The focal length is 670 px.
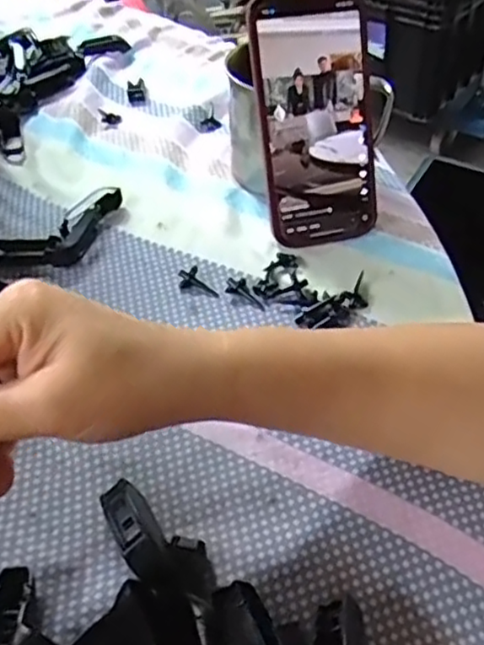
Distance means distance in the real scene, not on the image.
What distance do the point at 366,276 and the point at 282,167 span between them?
9.2 centimetres

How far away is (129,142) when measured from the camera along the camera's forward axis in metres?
0.568

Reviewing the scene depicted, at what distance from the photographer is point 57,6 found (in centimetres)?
78.8

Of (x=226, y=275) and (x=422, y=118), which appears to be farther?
(x=422, y=118)

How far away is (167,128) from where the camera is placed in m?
0.570

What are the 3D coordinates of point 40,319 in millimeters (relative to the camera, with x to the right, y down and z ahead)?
(-71, -1, 243)

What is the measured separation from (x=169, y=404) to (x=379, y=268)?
0.239m

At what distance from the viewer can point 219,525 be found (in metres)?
0.329

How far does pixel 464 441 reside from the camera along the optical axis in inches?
12.13

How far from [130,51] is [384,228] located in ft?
1.177

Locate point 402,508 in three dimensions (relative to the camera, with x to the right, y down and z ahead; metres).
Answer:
(0.079, 0.092, 0.331)

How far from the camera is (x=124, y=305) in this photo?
1.449 ft

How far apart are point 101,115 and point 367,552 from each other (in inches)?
17.58

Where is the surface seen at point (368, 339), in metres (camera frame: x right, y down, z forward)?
(0.057, 0.008, 0.300)

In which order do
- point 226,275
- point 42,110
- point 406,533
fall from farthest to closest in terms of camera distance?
point 42,110
point 226,275
point 406,533

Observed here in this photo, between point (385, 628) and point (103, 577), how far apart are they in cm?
12.8

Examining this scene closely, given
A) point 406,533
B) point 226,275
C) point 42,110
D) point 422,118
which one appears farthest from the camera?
point 422,118

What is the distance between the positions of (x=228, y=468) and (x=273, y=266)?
155mm

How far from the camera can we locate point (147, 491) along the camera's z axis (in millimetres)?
343

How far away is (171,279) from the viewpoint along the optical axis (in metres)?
0.450

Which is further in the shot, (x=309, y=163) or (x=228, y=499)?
(x=309, y=163)

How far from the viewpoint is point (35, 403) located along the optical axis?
0.235 meters
